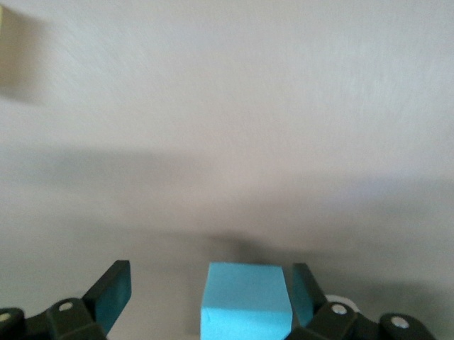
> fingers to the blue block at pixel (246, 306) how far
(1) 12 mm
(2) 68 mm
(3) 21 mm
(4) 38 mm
(4)
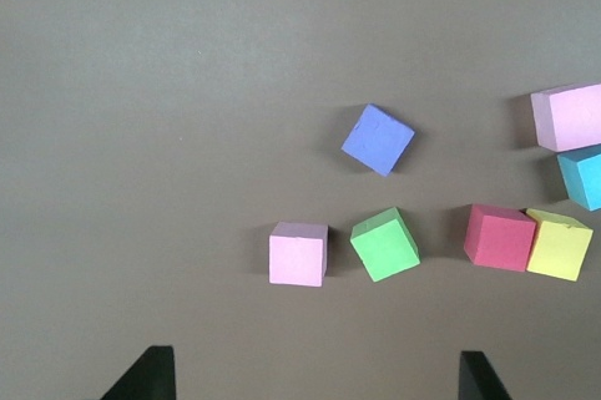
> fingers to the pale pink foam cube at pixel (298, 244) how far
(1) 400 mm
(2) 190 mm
(1)
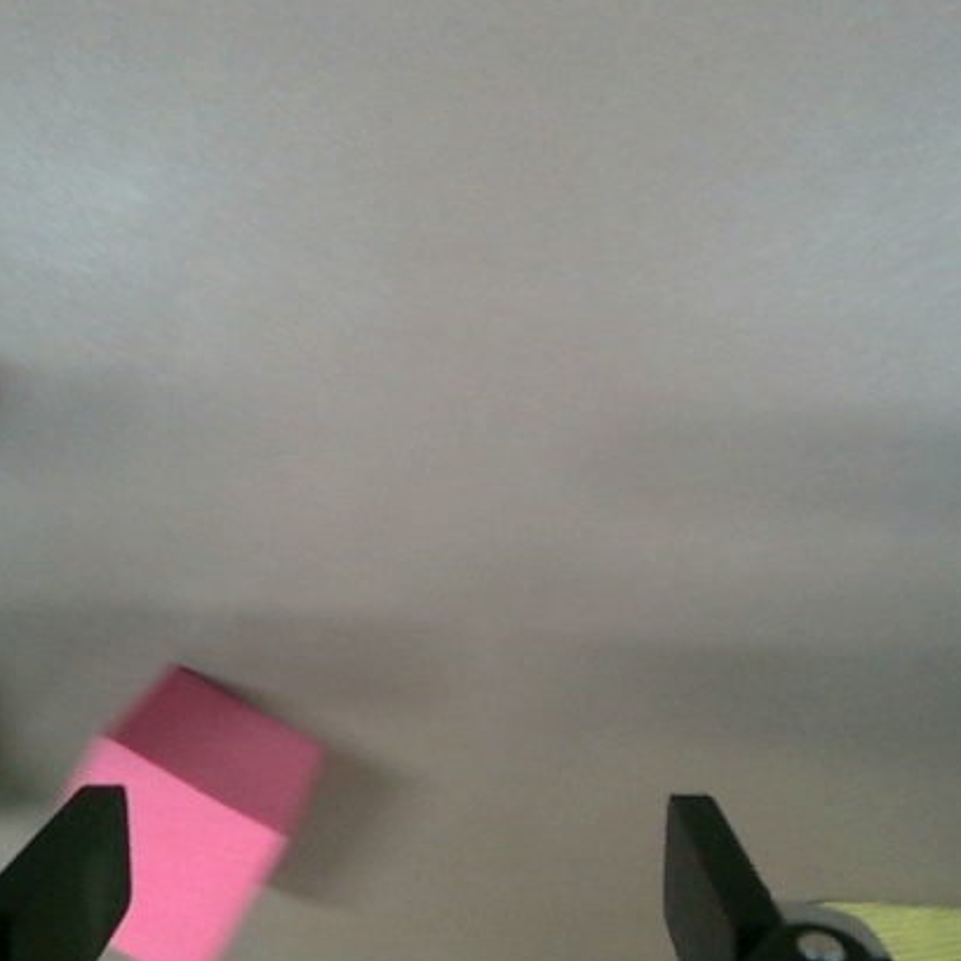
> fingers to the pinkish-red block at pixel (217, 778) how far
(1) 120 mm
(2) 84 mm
(1)
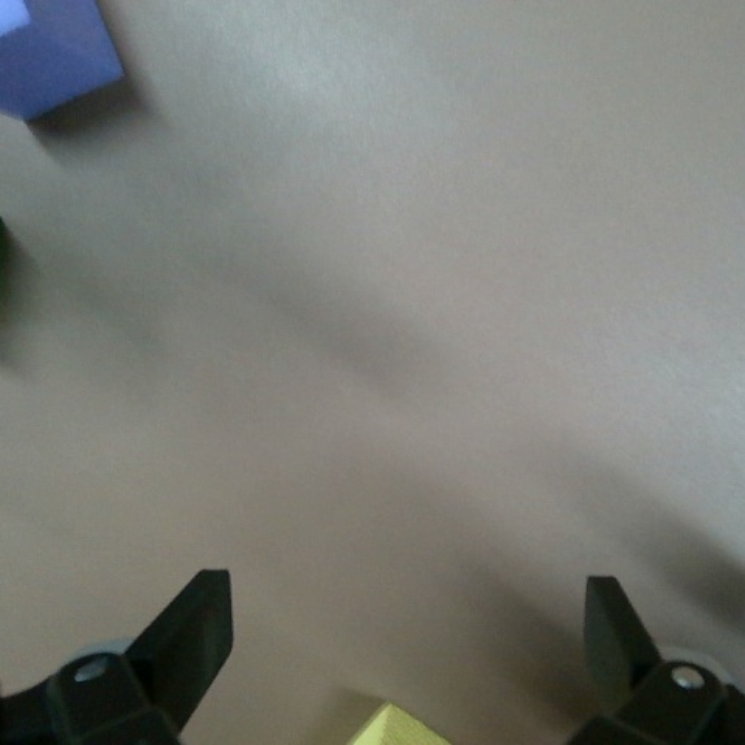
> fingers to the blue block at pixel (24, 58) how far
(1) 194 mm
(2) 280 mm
(2)
